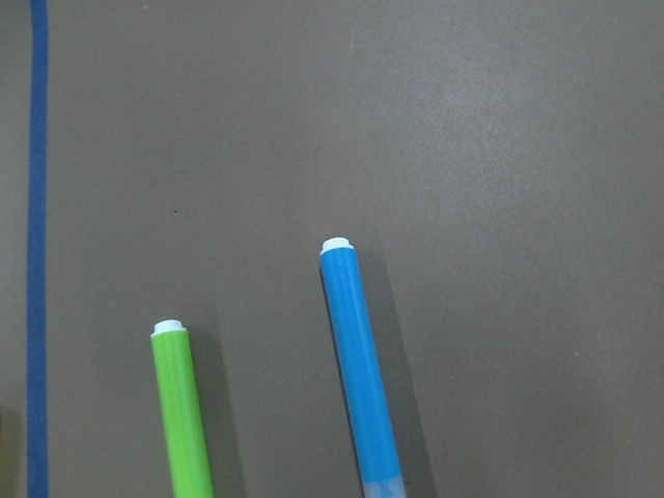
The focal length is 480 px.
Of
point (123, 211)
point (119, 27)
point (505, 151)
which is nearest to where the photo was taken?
point (505, 151)

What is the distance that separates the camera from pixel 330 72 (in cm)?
24.7

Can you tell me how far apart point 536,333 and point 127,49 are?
261 mm

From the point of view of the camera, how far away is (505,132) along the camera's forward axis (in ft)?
0.736

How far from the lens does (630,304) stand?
0.645 feet

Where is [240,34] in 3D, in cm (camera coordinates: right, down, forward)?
(-5.0, -11.7, 26.2)

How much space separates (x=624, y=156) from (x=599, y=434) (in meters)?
0.120

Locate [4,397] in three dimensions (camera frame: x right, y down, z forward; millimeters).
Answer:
(-155, 71, 226)

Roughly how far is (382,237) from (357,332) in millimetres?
47

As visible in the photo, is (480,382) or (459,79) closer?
(480,382)

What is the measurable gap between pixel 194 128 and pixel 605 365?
0.220m

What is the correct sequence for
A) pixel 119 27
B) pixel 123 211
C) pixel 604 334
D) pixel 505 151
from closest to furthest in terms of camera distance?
pixel 604 334, pixel 505 151, pixel 123 211, pixel 119 27

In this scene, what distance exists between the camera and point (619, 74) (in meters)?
0.224

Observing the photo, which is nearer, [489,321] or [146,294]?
[489,321]

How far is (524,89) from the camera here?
229mm

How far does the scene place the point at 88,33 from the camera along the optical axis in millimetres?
279

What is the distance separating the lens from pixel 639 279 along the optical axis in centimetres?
19.9

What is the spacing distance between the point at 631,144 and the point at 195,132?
209 mm

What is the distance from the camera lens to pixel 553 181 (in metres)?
0.215

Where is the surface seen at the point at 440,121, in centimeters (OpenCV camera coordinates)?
(5.2, -6.0, 23.1)

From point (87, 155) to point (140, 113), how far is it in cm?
3.6

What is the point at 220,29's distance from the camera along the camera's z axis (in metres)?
0.265

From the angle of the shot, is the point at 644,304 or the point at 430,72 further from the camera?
the point at 430,72
